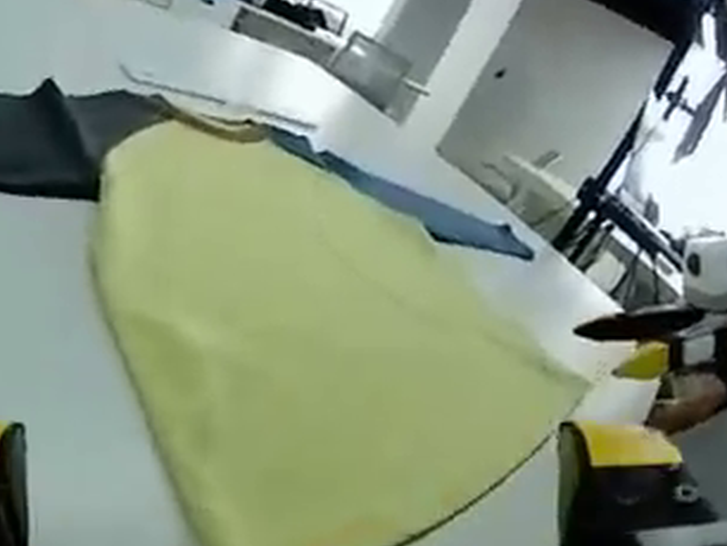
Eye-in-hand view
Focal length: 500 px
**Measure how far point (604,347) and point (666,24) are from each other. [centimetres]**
489.5 cm.

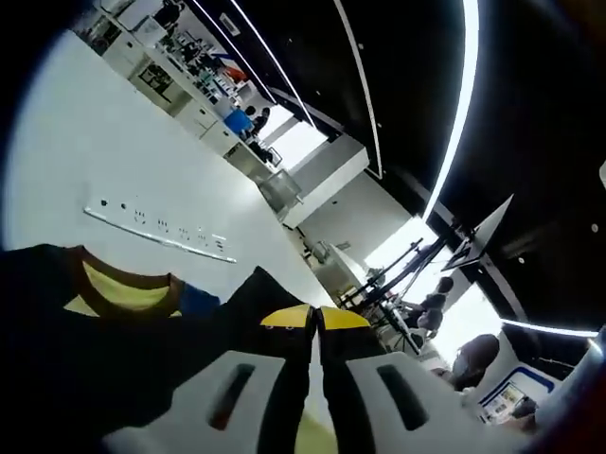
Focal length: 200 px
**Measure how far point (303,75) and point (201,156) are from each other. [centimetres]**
422.8 cm.

